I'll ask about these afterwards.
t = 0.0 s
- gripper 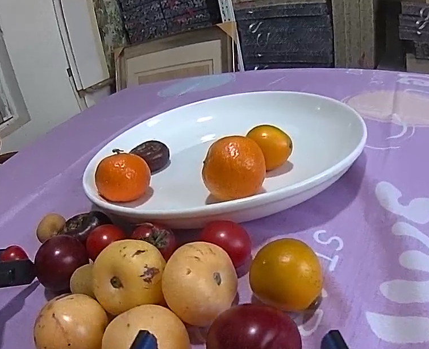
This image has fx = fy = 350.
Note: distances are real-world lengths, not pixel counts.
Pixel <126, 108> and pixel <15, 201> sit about 320 millimetres from each other.
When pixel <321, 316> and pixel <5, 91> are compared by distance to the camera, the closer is pixel <321, 316>.
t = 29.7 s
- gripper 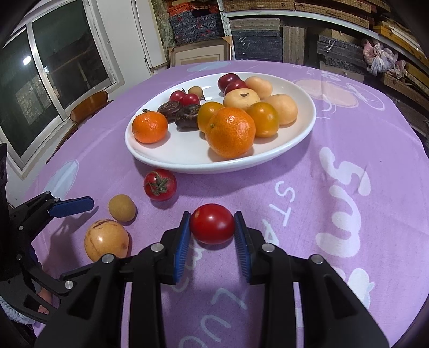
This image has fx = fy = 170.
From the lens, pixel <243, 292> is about 93 millimetres away.
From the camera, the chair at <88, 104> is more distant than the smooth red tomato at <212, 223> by 664 millimetres.
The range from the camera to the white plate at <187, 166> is 125 millimetres.
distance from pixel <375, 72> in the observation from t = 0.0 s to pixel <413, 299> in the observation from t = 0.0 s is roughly 565 millimetres
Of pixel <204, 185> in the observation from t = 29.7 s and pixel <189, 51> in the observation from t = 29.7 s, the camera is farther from pixel <189, 51> in the observation from t = 29.7 s.
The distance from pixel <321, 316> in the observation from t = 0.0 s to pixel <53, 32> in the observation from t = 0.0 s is 1685 millimetres.
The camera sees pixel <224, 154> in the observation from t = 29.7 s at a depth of 147 millimetres.
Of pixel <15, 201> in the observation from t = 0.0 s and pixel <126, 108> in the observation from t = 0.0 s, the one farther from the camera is pixel <126, 108> in the observation from t = 0.0 s.
